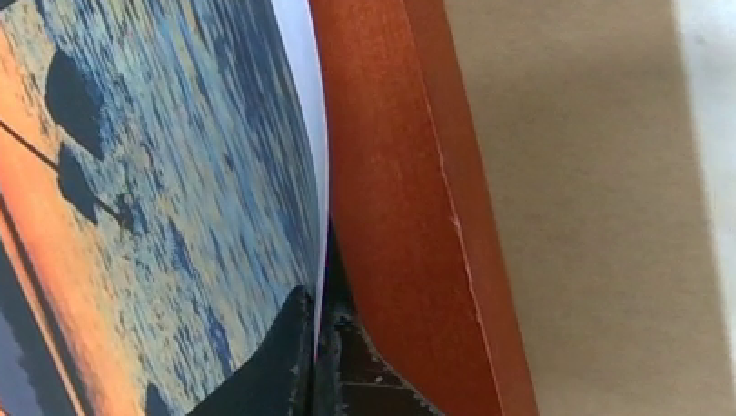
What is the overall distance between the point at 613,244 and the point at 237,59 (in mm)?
74

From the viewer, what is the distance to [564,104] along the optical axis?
0.130 meters

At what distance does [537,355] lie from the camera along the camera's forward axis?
0.147 m

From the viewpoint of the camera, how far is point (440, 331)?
0.144m

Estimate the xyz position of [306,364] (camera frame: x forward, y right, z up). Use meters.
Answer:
(0.104, -0.008, -0.021)

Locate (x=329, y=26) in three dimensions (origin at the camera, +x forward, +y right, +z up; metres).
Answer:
(0.135, -0.007, 0.031)

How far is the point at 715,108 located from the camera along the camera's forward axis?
4.88 inches

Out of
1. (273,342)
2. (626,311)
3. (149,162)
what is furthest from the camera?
(149,162)

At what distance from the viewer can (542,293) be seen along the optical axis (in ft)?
0.468

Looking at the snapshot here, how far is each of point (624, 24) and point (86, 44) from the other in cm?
10.1

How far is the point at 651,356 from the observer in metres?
0.141

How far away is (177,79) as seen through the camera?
151 millimetres

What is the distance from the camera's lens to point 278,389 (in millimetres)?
95

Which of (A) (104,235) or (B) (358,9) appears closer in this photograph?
(B) (358,9)

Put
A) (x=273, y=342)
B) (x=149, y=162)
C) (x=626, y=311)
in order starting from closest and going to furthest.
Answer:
(x=273, y=342) < (x=626, y=311) < (x=149, y=162)

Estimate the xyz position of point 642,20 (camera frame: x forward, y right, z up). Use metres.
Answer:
(0.122, 0.042, 0.029)

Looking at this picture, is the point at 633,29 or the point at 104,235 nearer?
the point at 633,29

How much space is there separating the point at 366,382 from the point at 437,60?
0.060 meters

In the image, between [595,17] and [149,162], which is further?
[149,162]

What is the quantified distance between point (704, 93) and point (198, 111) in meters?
0.089

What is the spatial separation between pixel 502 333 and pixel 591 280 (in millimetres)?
18

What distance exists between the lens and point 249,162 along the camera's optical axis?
152 millimetres

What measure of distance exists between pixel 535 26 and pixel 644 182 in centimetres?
3.1
